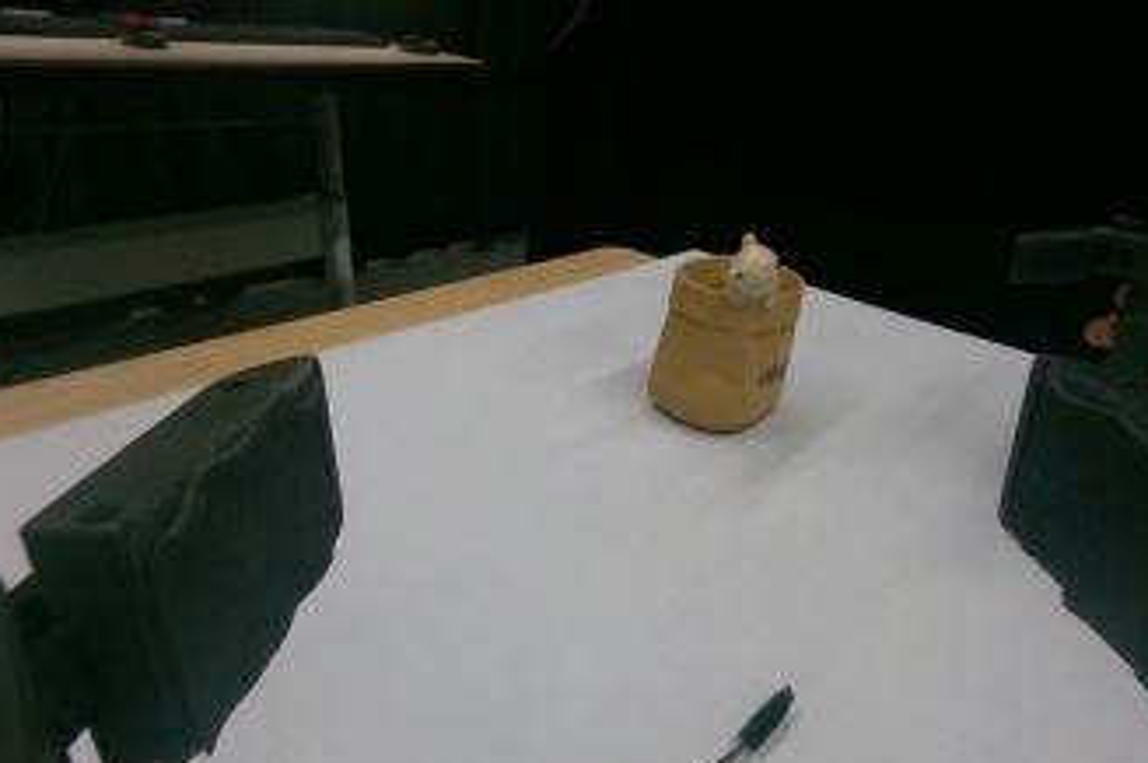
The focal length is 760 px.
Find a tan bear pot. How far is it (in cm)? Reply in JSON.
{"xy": [715, 379], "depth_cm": 41.0}
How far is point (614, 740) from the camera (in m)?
0.24
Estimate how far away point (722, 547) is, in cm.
33.7
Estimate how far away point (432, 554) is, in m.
0.32
